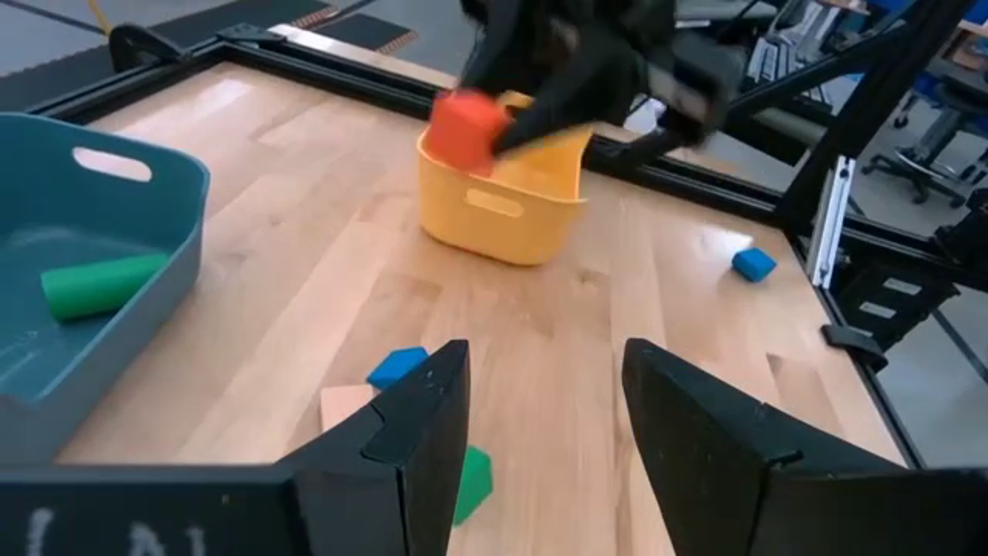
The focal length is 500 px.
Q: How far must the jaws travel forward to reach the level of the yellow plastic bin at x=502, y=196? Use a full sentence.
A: The gripper's remaining advance to be level with the yellow plastic bin at x=502, y=196 is 28.1 cm.
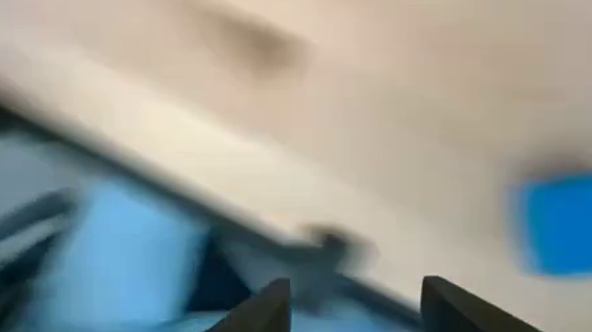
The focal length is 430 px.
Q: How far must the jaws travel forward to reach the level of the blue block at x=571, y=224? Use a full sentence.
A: The gripper's remaining advance to be level with the blue block at x=571, y=224 is 4.4 cm.
